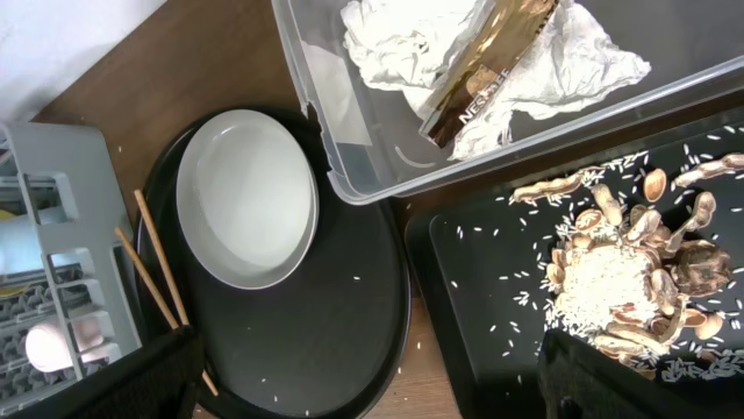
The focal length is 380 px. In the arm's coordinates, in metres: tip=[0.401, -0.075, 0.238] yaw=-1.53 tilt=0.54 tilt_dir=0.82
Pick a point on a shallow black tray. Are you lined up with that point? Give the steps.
Shallow black tray: pixel (466, 261)
Spot straight below the gripper: (481, 235)
Offset right in the image ≈ -0.012 m
Offset up in the image ≈ -0.023 m
Image right, in the arm's axes = (cos(yaw), sin(yaw)) = (cos(-1.53), sin(-1.53)) = (0.041, -0.999)
Image up, in the arm's axes = (-sin(yaw), cos(yaw)) = (0.999, 0.041)
Move = offset right · image right + offset up · image up = -0.012 · (0.041, -0.999) + (-0.023) · (0.999, 0.041) = (-0.023, 0.011) m
Goal = tip + move = (0.401, -0.075) + (-0.023, 0.011) = (0.378, -0.064) m
Distance to move = √((-0.023)² + 0.011²) = 0.025 m
Lined up (within 0.02 m)? 0.025 ≥ 0.02, so no
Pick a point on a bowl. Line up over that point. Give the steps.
Bowl: pixel (247, 191)
Spot straight below the gripper: (481, 235)
Offset right in the image ≈ -0.248 m
Offset up in the image ≈ 0.035 m
Image right, in the arm's axes = (cos(yaw), sin(yaw)) = (cos(-1.53), sin(-1.53)) = (0.041, -0.999)
Image up, in the arm's axes = (-sin(yaw), cos(yaw)) = (0.999, 0.041)
Move = offset right · image right + offset up · image up = -0.248 · (0.041, -0.999) + 0.035 · (0.999, 0.041) = (0.025, 0.249) m
Goal = tip + move = (0.401, -0.075) + (0.025, 0.249) = (0.426, 0.174) m
Distance to move = √(0.025² + 0.249²) = 0.250 m
Lined up before the move (within 0.02 m)? 0.250 ≥ 0.02, so no
